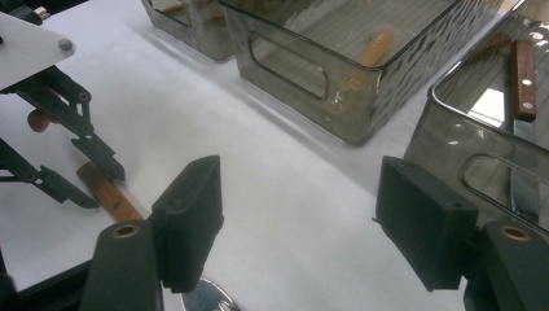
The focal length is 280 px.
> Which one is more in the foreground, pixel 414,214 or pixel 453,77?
pixel 414,214
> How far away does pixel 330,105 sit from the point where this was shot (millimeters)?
208
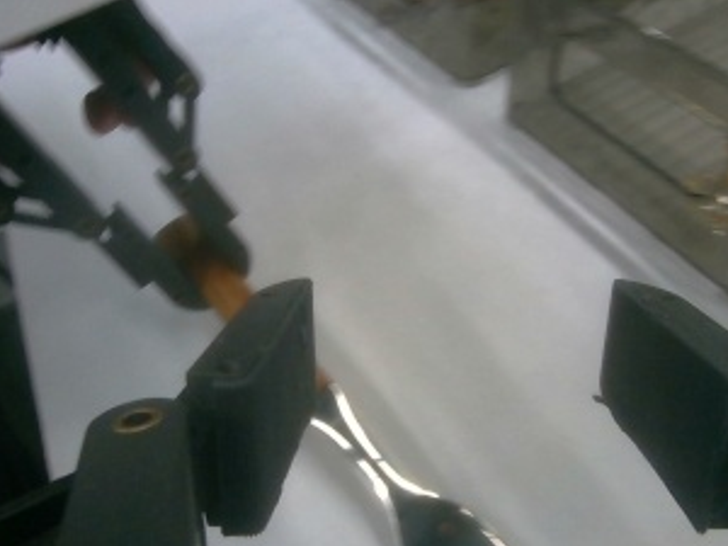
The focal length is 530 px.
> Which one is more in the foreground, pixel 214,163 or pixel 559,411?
pixel 559,411
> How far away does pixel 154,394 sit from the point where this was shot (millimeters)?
204
